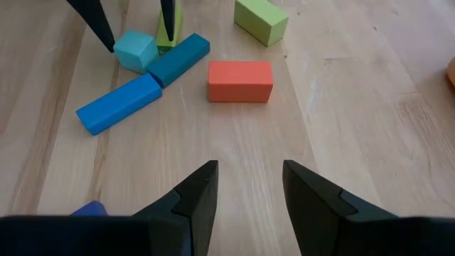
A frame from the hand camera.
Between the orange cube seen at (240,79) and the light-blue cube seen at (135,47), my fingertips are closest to the orange cube.
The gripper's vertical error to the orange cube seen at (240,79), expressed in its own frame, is 2.4 cm up.
